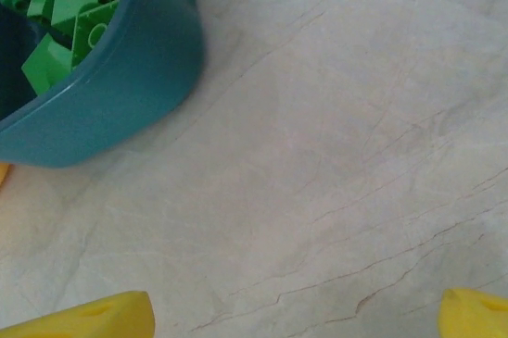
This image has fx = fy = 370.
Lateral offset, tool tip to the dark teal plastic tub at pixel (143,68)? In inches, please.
2.6 in to the left to line up with the dark teal plastic tub at pixel (143,68).
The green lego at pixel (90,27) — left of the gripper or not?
yes
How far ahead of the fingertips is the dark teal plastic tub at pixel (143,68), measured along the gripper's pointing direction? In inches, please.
Roughly 3.8 in.
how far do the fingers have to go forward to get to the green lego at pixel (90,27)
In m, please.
0.135 m in the pointing direction.
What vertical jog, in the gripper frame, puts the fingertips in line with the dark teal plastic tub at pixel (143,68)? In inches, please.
The up/down move of the end effector in its own frame that lines it up with the dark teal plastic tub at pixel (143,68) is 1.7 in up.
